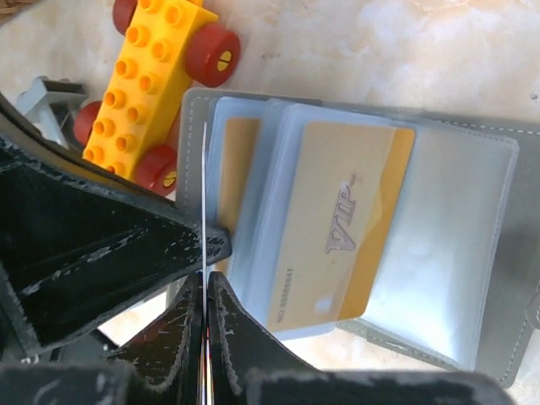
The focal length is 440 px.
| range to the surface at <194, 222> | 15.9 centimeters |
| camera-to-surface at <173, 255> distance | 15.7 centimeters |
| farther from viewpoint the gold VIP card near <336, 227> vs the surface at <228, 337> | the gold VIP card near <336, 227> |
